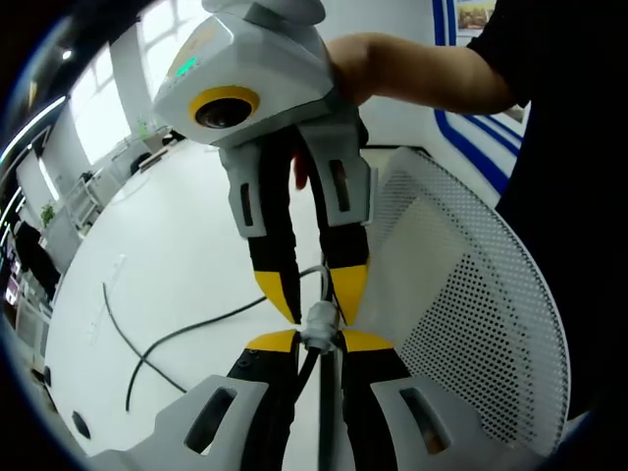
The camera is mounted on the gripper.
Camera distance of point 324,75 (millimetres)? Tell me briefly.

About 60 millimetres from the camera.

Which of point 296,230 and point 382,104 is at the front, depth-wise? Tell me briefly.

Point 296,230.

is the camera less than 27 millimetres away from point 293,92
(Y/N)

N

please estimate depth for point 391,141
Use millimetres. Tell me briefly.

Approximately 2044 millimetres.

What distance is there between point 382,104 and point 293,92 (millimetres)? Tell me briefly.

That's roughly 2215 millimetres.

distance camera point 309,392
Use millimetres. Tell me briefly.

213 millimetres, roughly.

